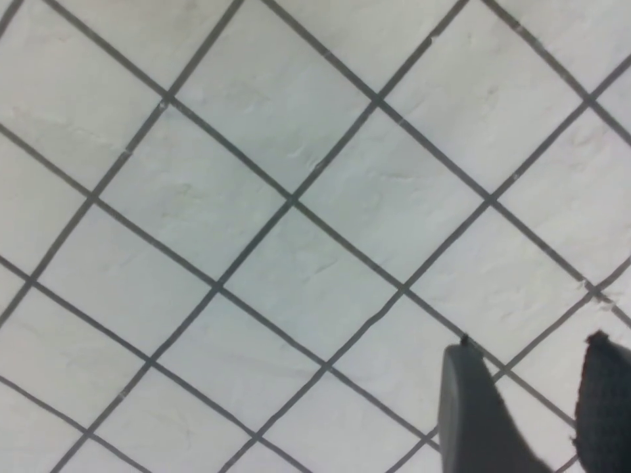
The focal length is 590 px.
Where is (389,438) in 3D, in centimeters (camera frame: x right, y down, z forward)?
(2.7, 7.5, 22.0)

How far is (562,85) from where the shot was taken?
0.178m

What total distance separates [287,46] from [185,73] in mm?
31

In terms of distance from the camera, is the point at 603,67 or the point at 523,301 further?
the point at 523,301

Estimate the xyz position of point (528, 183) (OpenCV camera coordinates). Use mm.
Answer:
(66, -16, 188)

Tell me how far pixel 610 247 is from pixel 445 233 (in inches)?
2.10

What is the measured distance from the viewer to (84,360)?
20.7 centimetres

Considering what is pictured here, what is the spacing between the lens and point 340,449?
221 mm

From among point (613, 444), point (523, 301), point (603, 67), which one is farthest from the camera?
point (523, 301)

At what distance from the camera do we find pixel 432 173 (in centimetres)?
18.7

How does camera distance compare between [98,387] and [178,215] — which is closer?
[178,215]

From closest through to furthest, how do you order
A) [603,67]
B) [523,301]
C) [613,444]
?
[613,444] → [603,67] → [523,301]

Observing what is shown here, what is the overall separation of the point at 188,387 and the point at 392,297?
79 millimetres

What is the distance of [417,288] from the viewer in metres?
0.199

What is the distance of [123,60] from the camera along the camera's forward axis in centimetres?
17.4

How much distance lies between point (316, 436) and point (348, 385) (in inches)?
0.98

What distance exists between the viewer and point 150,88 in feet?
0.581

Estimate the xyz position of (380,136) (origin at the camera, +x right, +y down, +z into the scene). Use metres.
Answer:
(0.020, -0.030, 0.182)

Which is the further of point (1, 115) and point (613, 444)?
point (1, 115)

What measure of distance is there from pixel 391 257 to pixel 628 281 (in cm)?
7.8

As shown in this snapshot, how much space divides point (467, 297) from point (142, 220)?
11.0 centimetres

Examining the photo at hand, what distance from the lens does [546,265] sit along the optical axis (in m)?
0.197

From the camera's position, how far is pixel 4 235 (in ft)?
0.629
